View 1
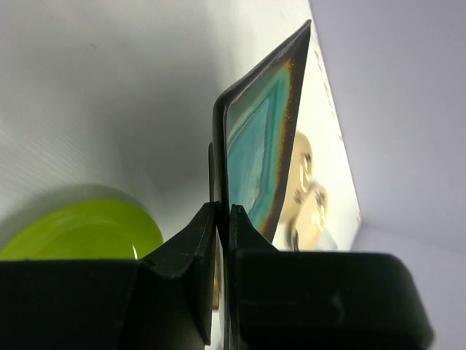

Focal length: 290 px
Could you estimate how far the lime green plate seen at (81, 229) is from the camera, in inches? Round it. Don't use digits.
Nine inches.
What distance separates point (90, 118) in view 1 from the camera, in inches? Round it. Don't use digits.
Nine inches.
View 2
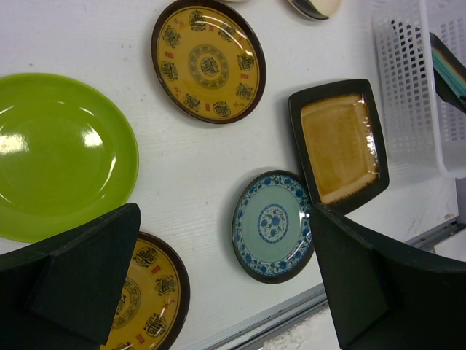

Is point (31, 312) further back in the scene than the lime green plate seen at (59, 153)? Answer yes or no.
No.
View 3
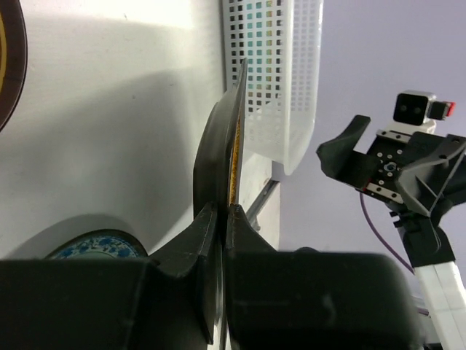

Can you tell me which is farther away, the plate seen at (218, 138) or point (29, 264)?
The plate seen at (218, 138).
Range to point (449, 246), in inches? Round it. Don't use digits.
Sixteen inches.
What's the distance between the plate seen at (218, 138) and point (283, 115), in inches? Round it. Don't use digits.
Ten inches.
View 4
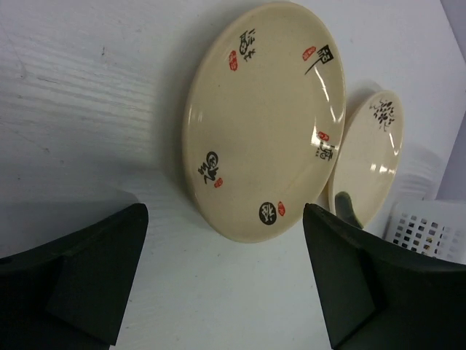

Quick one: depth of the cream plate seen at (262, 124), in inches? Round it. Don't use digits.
Seven inches.
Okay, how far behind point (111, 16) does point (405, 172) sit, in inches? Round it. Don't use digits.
Twelve inches.
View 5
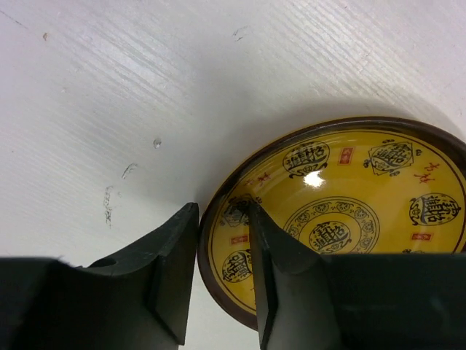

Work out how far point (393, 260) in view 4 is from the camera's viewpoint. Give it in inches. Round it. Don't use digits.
Three inches.
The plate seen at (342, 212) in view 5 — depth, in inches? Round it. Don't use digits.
Six inches.
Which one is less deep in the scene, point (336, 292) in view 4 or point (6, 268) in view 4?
Point (6, 268) in view 4.
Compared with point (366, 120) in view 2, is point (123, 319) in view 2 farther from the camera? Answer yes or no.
No.
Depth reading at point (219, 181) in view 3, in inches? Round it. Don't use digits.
Five inches.
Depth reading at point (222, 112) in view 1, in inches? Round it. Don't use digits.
Six inches.
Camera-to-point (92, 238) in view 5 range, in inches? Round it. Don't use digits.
Six inches.
